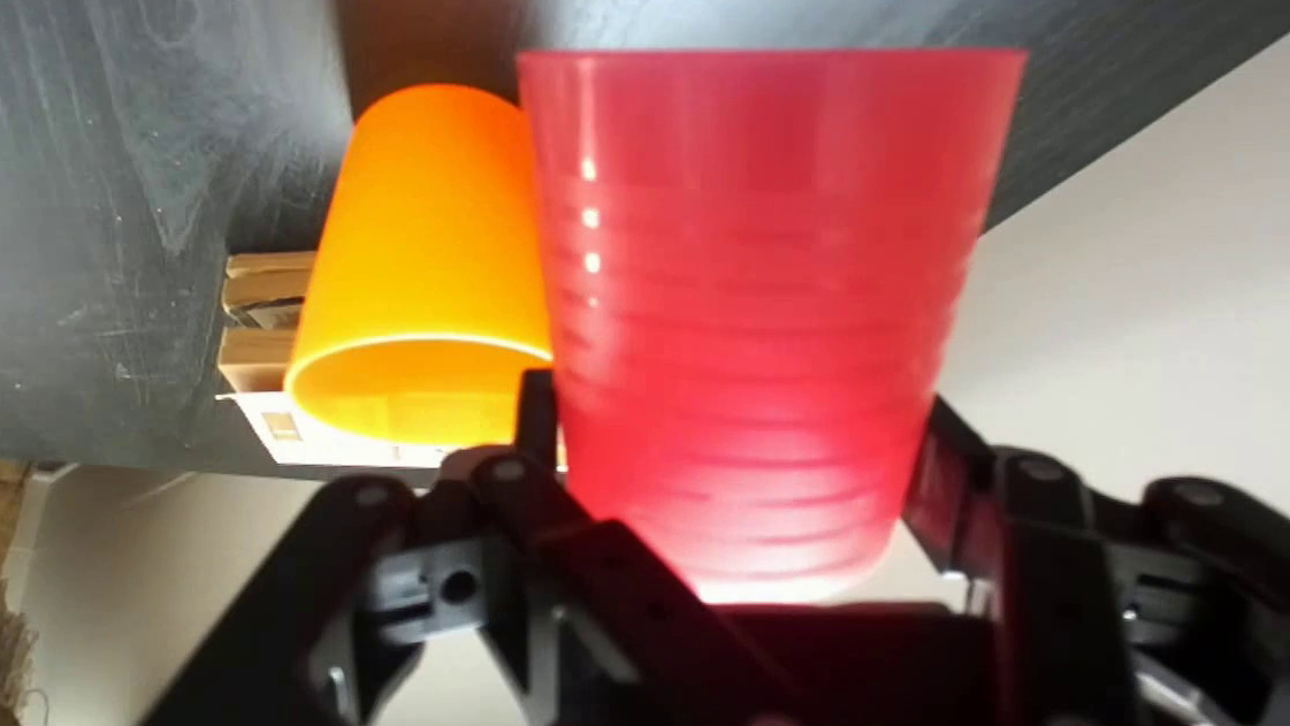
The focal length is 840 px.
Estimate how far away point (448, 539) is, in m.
0.115
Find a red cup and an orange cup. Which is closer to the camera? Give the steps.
Red cup: at (765, 181), depth ≈ 10.6 cm
Orange cup: at (422, 325), depth ≈ 18.7 cm
Comparison: 10.6 < 18.7
Closer to the camera: red cup
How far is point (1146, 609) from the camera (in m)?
0.116
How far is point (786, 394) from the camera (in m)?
0.122
